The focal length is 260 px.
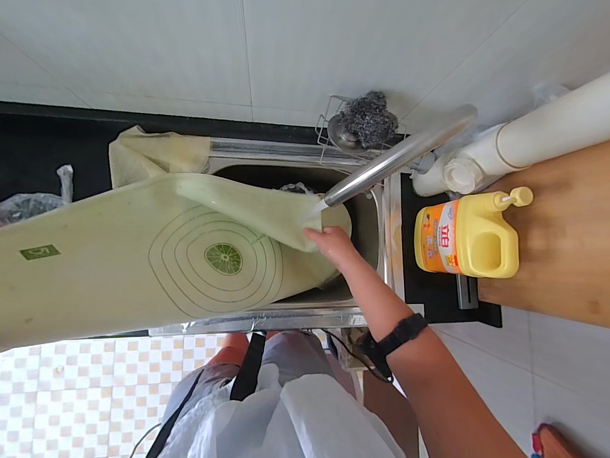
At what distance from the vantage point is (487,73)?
501 millimetres

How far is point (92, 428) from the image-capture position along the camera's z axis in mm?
1186

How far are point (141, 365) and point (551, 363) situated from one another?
150.9cm

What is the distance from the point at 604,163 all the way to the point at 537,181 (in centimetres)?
9.8

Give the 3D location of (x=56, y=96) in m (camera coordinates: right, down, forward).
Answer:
(-0.442, -0.236, 0.457)

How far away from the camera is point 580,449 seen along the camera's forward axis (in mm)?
430

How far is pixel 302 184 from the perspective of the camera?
597mm

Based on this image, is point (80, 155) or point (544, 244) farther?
point (80, 155)

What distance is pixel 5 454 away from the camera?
3.699 feet

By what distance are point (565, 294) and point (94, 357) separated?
1710mm

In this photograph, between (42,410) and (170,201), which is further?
(42,410)

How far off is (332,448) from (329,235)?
332 millimetres

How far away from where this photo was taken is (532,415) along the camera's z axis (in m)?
0.51

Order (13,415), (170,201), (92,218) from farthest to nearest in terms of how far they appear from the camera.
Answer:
(13,415)
(170,201)
(92,218)

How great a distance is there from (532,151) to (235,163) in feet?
1.73

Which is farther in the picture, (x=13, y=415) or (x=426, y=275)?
(x=13, y=415)

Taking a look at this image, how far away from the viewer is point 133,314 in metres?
0.42

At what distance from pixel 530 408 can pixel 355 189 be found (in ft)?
1.99

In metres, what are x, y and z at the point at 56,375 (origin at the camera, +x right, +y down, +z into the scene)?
(-1.149, 0.676, 1.187)

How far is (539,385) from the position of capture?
503 millimetres

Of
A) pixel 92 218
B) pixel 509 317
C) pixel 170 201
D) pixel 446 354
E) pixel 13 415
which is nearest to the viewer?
pixel 446 354

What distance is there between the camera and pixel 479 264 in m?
0.43

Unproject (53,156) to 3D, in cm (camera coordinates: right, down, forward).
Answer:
(-49.2, -14.1, 50.0)
